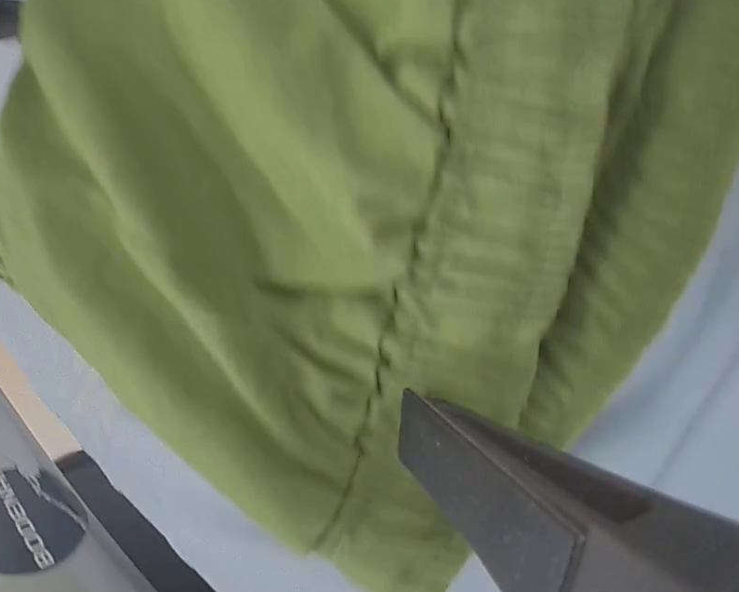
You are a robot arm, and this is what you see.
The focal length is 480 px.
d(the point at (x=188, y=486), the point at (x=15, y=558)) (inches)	5
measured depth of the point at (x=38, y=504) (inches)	9
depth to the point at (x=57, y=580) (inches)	8
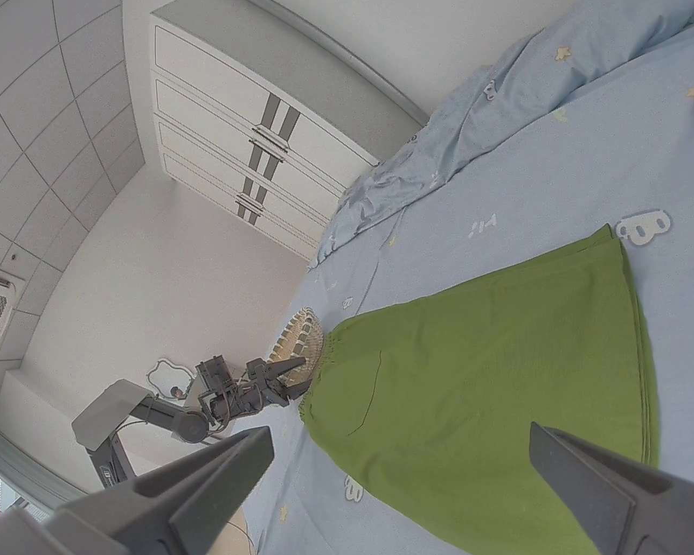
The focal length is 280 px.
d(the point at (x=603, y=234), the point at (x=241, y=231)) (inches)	154
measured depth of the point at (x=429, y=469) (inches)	8
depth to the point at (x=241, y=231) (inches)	146
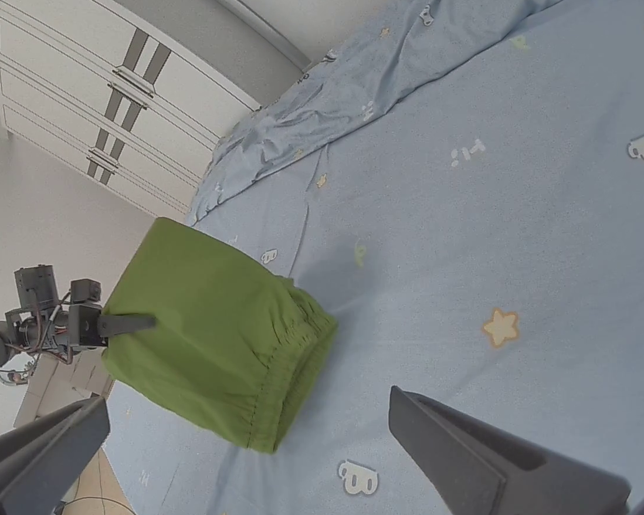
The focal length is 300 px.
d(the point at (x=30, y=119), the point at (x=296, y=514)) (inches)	101
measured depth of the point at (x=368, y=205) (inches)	19
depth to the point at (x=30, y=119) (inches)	53
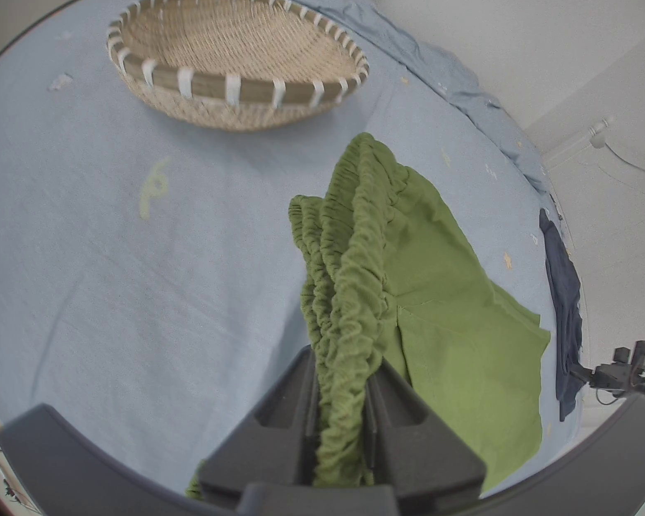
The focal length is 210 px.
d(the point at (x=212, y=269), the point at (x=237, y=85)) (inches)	5
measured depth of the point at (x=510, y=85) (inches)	34
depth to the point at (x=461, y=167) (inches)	13
